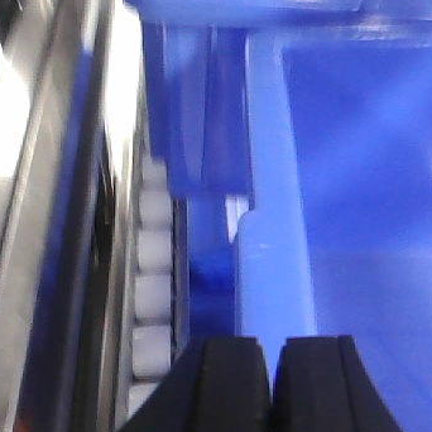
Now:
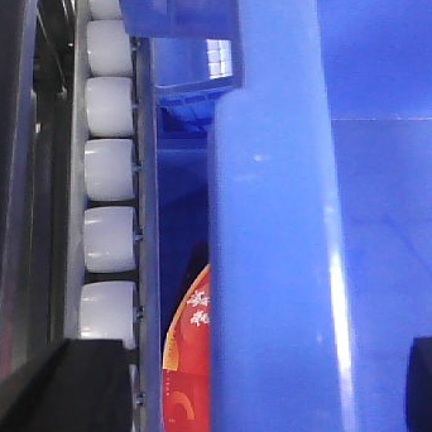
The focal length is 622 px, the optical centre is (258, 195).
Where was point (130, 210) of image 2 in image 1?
[168, 328]
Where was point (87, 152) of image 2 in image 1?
[137, 283]
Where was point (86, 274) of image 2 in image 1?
[133, 379]
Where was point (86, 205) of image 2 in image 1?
[134, 324]
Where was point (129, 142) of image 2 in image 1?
[169, 277]
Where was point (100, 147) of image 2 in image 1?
[147, 279]
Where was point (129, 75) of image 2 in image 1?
[170, 228]
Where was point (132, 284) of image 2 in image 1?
hidden
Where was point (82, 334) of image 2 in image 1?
hidden
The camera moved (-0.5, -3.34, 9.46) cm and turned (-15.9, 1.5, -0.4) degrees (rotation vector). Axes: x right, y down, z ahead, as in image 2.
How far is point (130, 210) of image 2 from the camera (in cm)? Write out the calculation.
Same point in image 1: (168, 328)
Lens distortion: small
With the camera's turn undone = (168, 328) rotated by (15.9, -1.5, 0.4) degrees = (153, 153)
Disparity in y = 153 - 210 = -57 px
Pixels from centre = 153 - 195 = -42 px
Depth = (focal length * move down - pixels from centre * move ahead) / disparity = (622 * (-3.34) - (-42) * 9.46) / (-57) = (-2077.48 - (-397.32)) / (-57) = -1680.16 / (-57) = 29.5 cm
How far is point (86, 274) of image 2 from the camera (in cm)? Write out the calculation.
Same point in image 1: (133, 379)
Lens distortion: small
With the camera's turn undone = (133, 379) rotated by (15.9, -1.5, 0.4) degrees = (121, 201)
Disparity in y = 201 - 274 = -73 px
Pixels from centre = 201 - 195 = 6 px
Depth = (focal length * move down - pixels from centre * move ahead) / disparity = (622 * (-3.34) - 6 * 9.46) / (-73) = (-2077.48 - 56.76) / (-73) = -2134.24 / (-73) = 29.2 cm
